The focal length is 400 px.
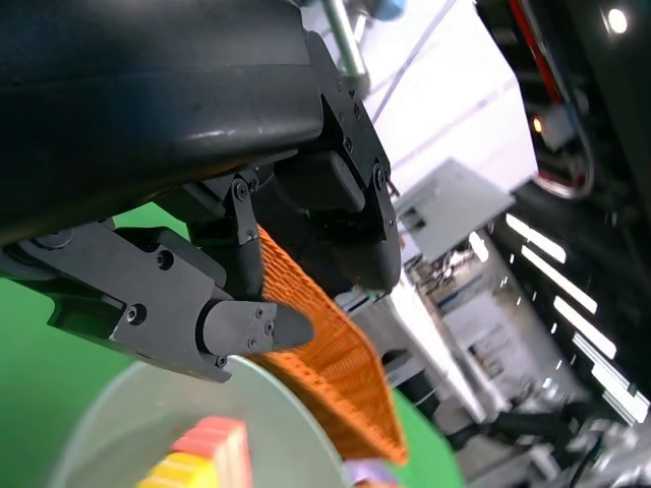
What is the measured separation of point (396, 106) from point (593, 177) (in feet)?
10.399

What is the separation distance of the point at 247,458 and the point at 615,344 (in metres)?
6.307

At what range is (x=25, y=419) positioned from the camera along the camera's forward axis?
215 millimetres

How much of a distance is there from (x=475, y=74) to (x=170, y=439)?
6.877 feet

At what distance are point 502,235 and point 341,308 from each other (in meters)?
4.228

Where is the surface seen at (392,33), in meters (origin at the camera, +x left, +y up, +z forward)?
(-0.274, 0.980, 1.816)

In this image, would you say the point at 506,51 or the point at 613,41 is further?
the point at 506,51

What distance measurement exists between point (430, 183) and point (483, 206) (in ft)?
0.900

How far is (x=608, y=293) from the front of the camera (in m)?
5.026

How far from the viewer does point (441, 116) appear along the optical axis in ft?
6.492

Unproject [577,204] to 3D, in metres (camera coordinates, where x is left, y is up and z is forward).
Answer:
(-2.988, 0.491, 4.794)

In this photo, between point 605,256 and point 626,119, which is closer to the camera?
point 626,119

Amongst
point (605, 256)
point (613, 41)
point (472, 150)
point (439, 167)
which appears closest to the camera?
point (439, 167)

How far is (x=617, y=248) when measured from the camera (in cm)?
469.1

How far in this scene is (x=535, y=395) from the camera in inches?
87.89

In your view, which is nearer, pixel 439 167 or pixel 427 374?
pixel 427 374

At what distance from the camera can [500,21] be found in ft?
12.524

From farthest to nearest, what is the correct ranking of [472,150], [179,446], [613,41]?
[613,41]
[472,150]
[179,446]

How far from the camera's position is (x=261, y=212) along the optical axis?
0.957m

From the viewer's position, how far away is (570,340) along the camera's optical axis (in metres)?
5.104

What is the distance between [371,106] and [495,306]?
3.833 metres

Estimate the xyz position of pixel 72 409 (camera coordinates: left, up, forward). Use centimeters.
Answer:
(15.9, -10.1, 23.9)

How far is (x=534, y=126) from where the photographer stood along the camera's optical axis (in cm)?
381.9
